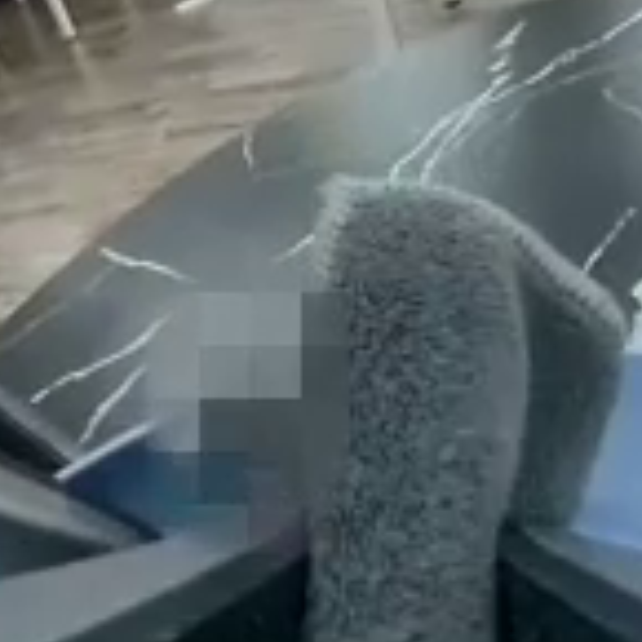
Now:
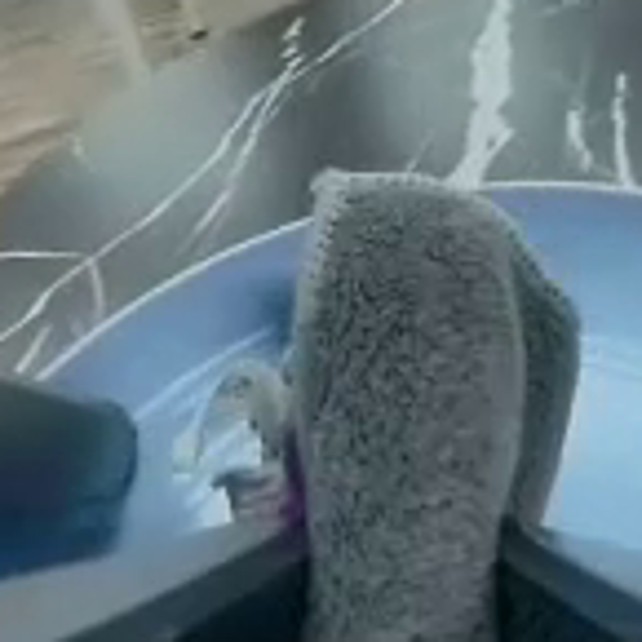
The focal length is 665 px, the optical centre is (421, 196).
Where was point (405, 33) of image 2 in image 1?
[639, 59]
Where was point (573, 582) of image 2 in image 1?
on the gripper
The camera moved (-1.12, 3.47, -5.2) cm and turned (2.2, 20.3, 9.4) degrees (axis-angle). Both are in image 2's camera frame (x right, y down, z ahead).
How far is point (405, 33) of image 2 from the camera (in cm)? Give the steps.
Same point in image 1: (639, 59)
Lens distortion: too large to triangulate
Estimated depth ≈ 37.9 cm
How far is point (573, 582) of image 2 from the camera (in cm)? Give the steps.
Same point in image 1: it moves with the camera, so can't triangulate
Estimated depth ≈ 8.1 cm
